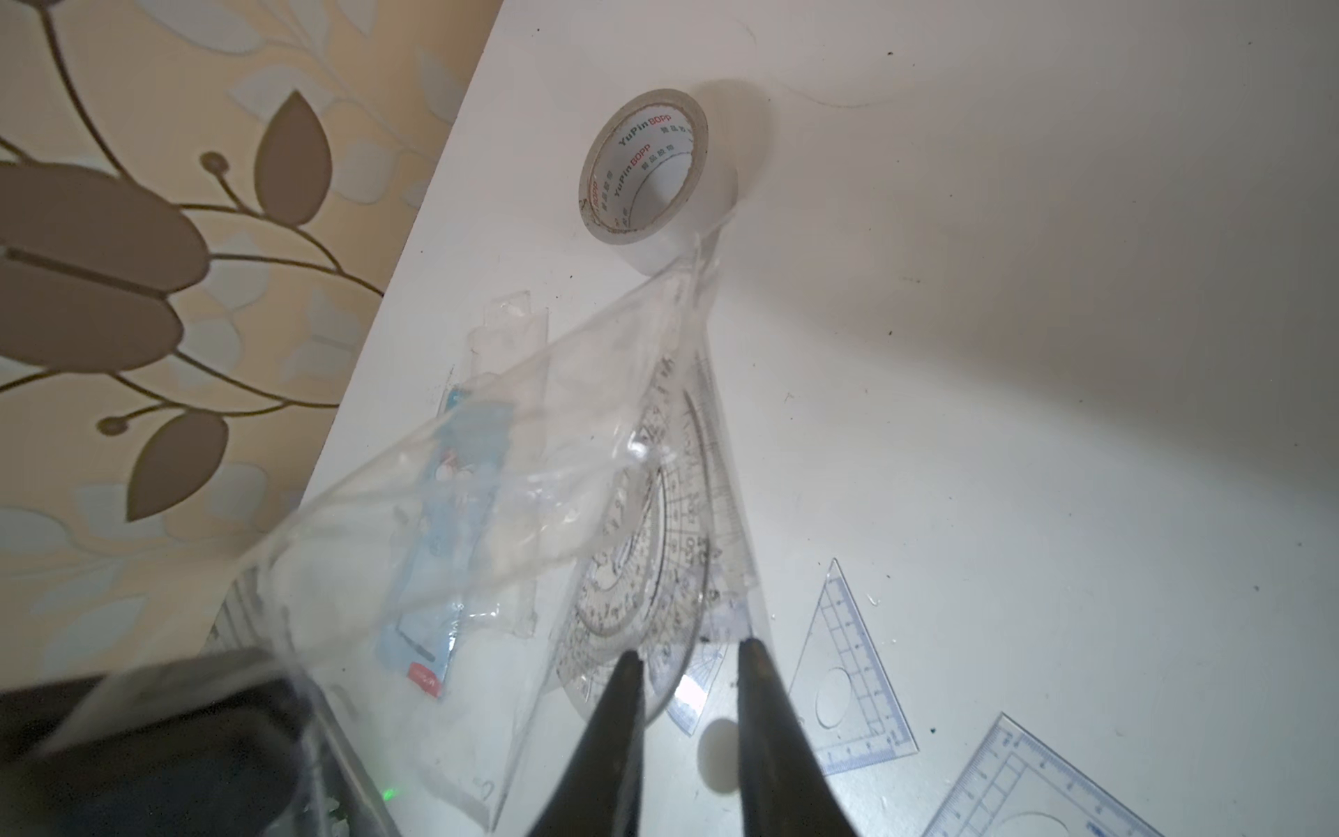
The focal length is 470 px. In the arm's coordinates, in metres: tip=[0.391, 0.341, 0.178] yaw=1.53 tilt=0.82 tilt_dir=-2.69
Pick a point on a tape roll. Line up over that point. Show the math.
Tape roll: at (657, 176)
Spot straight below the gripper: (830, 589)
Offset right in the picture ≈ -0.105 m
Offset up in the picture ≈ 0.263 m
Picture right, in the arm's axes = (cos(yaw), sin(yaw)) = (cos(1.53), sin(1.53)) = (0.041, 0.999)
Picture up, in the arm's axes = (-sin(yaw), cos(yaw)) = (-0.999, 0.041)
Move = offset right × picture right + offset up × picture up = -0.105 × (0.041, 0.999) + 0.263 × (-0.999, 0.041) = (-0.267, -0.094) m
New position = tip + move = (0.391, 0.341) + (-0.267, -0.094) = (0.124, 0.247) m
Length of the move = √((-0.267)² + (-0.094)²) = 0.283 m
Lined up before moving (within 0.02 m)? 0.283 ≥ 0.02, so no
